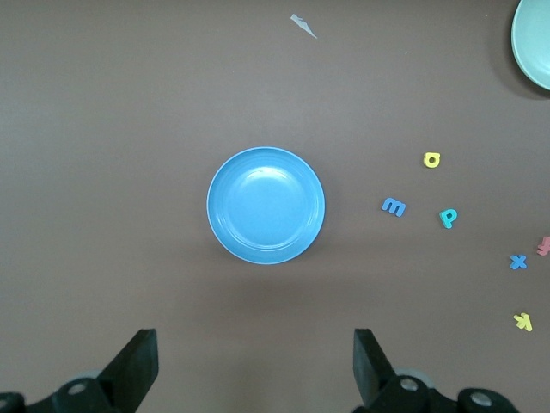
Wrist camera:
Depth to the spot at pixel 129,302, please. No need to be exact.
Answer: 0.61 meters
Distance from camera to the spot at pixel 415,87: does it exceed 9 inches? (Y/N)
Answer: Y
